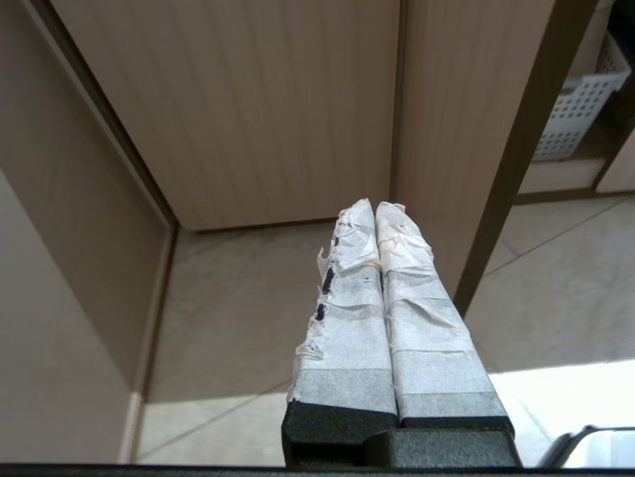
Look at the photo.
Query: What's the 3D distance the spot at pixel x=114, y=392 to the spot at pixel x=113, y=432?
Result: 56 mm
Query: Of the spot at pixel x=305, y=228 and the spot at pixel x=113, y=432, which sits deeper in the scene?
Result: the spot at pixel x=305, y=228
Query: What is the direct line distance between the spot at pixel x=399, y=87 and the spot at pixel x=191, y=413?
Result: 612 mm
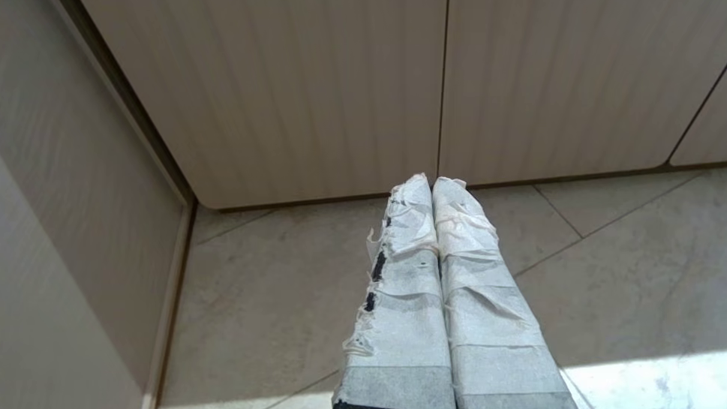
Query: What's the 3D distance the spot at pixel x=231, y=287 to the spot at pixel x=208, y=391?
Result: 175 mm
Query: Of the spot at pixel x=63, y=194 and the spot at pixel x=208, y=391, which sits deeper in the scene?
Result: the spot at pixel x=208, y=391
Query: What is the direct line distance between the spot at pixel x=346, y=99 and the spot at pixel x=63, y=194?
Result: 367 mm
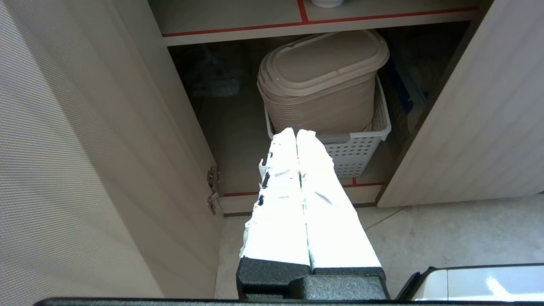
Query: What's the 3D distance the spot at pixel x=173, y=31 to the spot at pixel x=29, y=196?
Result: 320 mm
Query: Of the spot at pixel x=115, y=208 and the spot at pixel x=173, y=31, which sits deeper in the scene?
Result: the spot at pixel x=173, y=31
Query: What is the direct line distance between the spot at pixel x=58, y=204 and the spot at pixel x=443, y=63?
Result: 775 mm
